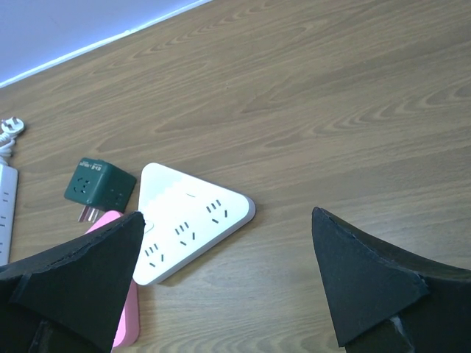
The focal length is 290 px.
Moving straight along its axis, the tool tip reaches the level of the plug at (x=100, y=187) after 0.134 m.
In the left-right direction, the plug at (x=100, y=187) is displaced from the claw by 0.157 m left.
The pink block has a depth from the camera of 0.299 m.
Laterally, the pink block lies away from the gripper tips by 0.107 m left.
